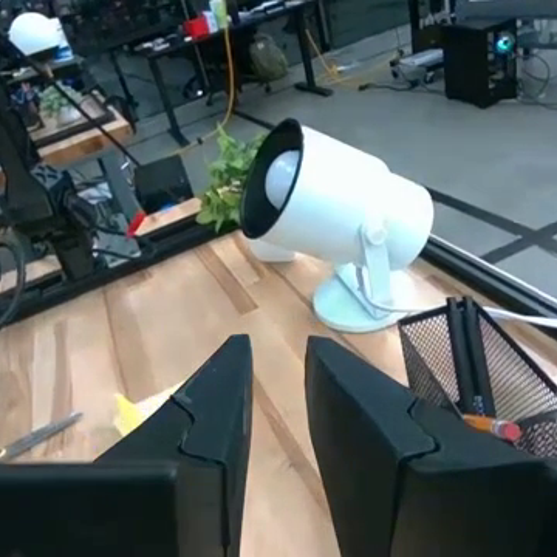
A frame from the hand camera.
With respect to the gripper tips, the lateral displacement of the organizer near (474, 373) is 13.7 centimeters right.
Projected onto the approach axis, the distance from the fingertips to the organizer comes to 18.0 centimeters.
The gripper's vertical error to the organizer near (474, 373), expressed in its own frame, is 11.4 centimeters down.
